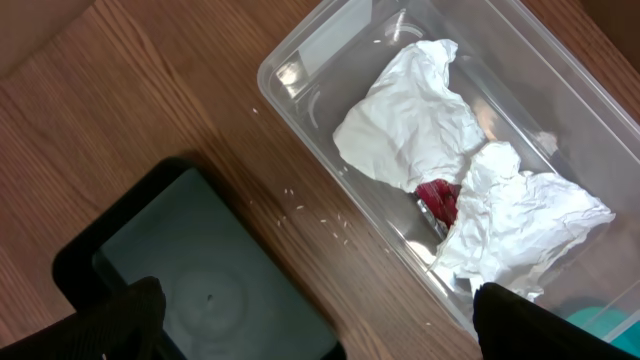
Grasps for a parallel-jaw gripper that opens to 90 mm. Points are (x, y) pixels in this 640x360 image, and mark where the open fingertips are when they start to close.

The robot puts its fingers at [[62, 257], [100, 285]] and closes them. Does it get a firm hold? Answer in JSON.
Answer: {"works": false, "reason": "slips"}

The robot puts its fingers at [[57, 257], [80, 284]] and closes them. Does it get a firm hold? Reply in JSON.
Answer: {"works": false, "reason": "finger_hits_object"}

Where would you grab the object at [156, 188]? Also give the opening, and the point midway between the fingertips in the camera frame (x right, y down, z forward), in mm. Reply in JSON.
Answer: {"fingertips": [[101, 202], [138, 231]], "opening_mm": 54, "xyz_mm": [-222, 39, 356]}

